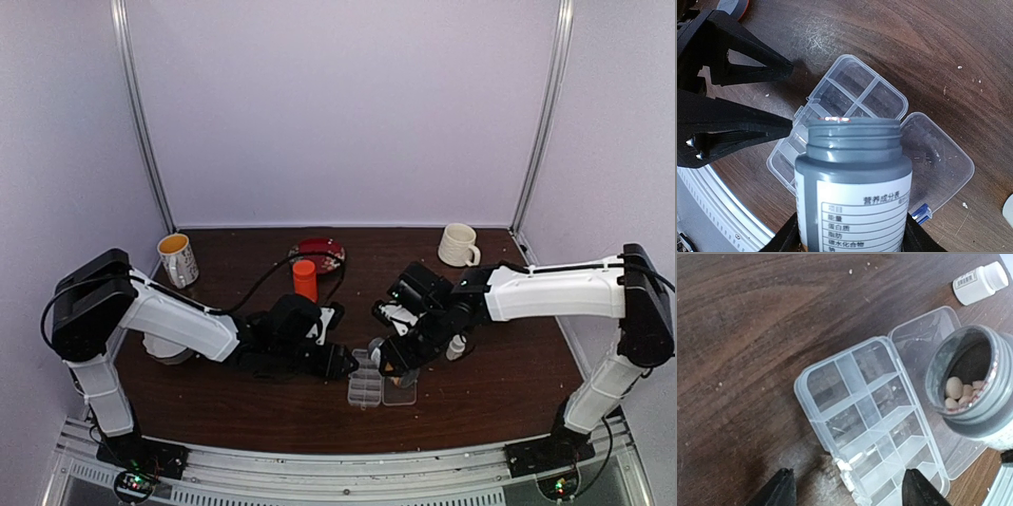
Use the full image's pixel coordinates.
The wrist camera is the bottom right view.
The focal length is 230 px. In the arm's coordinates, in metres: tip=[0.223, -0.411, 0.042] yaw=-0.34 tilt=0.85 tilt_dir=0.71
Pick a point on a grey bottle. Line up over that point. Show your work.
Grey bottle: at (994, 390)
Going straight down, the gripper lands at: (821, 469)
Gap right in the image ≈ 0.029 m
Gap up in the image ≈ 0.035 m
Image right, in the arm's axes = (cos(yaw), sin(yaw)) = (cos(-0.34), sin(-0.34)) = (0.943, -0.333)
Image up, in the arm's axes = (-sin(yaw), cos(yaw)) = (0.333, 0.943)
Move = gap right × image right + gap up × image up = 0.029 × (0.943, -0.333) + 0.035 × (0.333, 0.943) = (0.039, 0.023) m
Target = tip + move = (0.223, -0.411) + (0.039, 0.023) = (0.262, -0.388) m
Distance to move = √(0.039² + 0.023²) = 0.045 m
Already lined up (within 0.02 m)? 0.045 ≥ 0.02, so no
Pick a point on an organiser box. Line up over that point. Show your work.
Organiser box: at (848, 396)
Going straight down, the gripper lands at: (821, 469)
Gap right in the image ≈ 0.015 m
Gap up in the image ≈ 0.044 m
Image right, in the arm's axes = (cos(yaw), sin(yaw)) = (cos(-0.34), sin(-0.34)) = (0.943, -0.333)
Image up, in the arm's axes = (-sin(yaw), cos(yaw)) = (0.333, 0.943)
Move = gap right × image right + gap up × image up = 0.015 × (0.943, -0.333) + 0.044 × (0.333, 0.943) = (0.029, 0.036) m
Target = tip + move = (0.223, -0.411) + (0.029, 0.036) = (0.252, -0.375) m
Distance to move = √(0.029² + 0.036²) = 0.046 m
Already lined up (within 0.02 m)? 0.046 ≥ 0.02, so no
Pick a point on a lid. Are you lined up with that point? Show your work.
Lid: at (922, 338)
Going straight down, the gripper lands at: (821, 469)
Gap right in the image ≈ 0.087 m
Gap up in the image ≈ 0.096 m
Image right, in the arm's axes = (cos(yaw), sin(yaw)) = (cos(-0.34), sin(-0.34)) = (0.943, -0.333)
Image up, in the arm's axes = (-sin(yaw), cos(yaw)) = (0.333, 0.943)
Move = gap right × image right + gap up × image up = 0.087 × (0.943, -0.333) + 0.096 × (0.333, 0.943) = (0.114, 0.062) m
Target = tip + move = (0.223, -0.411) + (0.114, 0.062) = (0.337, -0.349) m
Distance to move = √(0.114² + 0.062²) = 0.130 m
Lined up (within 0.02 m)? 0.130 ≥ 0.02, so no
